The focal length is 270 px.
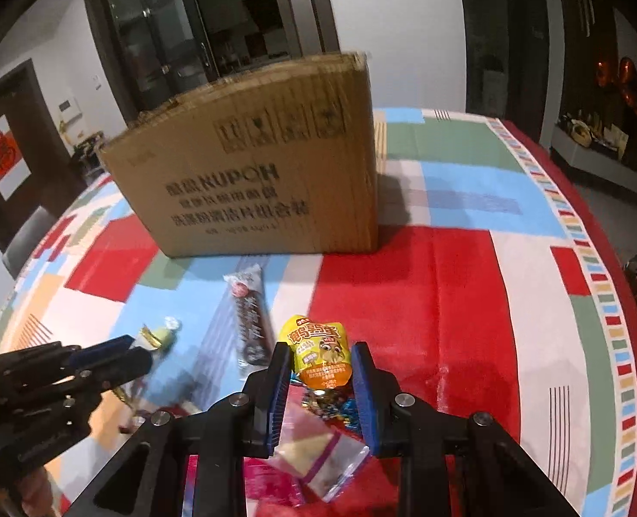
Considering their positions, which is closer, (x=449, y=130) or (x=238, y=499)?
(x=238, y=499)

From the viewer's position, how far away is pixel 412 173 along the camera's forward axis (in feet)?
1.00

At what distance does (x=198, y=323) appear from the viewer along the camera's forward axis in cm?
20.8

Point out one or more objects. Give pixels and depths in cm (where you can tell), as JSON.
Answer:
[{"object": "colourful tablecloth", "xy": [447, 282], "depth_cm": 19.2}, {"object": "clear packet", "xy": [312, 453]}, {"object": "yellow snack pouch", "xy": [321, 351], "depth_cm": 11.8}]

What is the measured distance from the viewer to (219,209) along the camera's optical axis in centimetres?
20.8

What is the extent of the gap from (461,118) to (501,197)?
307 millimetres

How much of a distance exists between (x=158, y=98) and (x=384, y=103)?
1.51m

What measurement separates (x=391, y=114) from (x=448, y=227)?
1.202 feet

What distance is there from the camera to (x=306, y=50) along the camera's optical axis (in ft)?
3.81

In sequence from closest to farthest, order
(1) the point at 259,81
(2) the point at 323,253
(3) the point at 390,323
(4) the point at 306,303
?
1. (1) the point at 259,81
2. (3) the point at 390,323
3. (4) the point at 306,303
4. (2) the point at 323,253

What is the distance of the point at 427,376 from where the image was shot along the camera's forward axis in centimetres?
14.7

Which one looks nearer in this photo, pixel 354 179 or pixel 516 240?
pixel 354 179

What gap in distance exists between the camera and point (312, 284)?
0.709ft

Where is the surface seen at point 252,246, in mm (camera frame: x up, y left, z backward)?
(12, 60, -239)

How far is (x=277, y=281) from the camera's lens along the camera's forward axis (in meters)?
0.23

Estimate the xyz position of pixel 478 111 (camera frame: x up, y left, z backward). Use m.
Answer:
(1.869, -1.956, -2.499)

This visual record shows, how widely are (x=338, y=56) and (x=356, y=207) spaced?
0.17 metres

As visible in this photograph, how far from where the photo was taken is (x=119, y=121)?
138.9 centimetres
